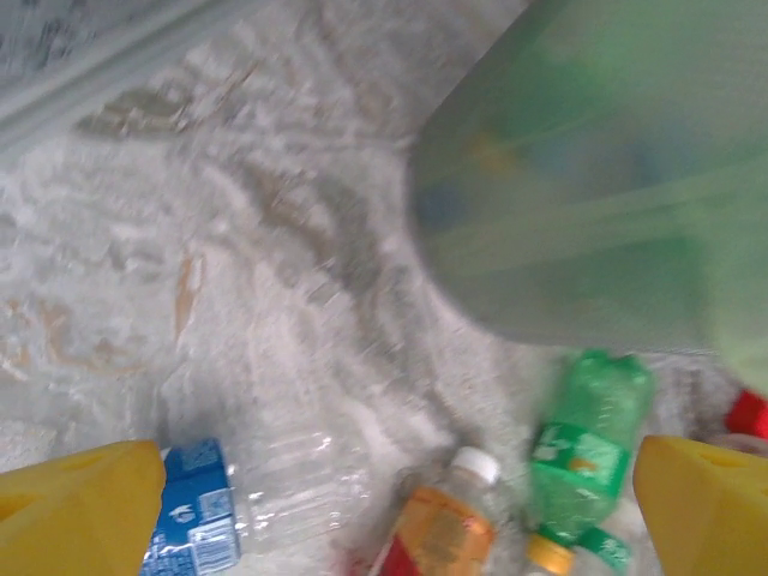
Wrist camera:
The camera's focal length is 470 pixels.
**Question:** how far do I still have to push forward to be even with the green bottle at (582, 455)
a) 17 centimeters b) 34 centimeters c) 4 centimeters d) 8 centimeters
**Answer:** a

**Question:** how far is the green bottle at (582, 455) off the gripper centerline, left or right?
a) 13 centimeters left b) 13 centimeters right
**Answer:** b

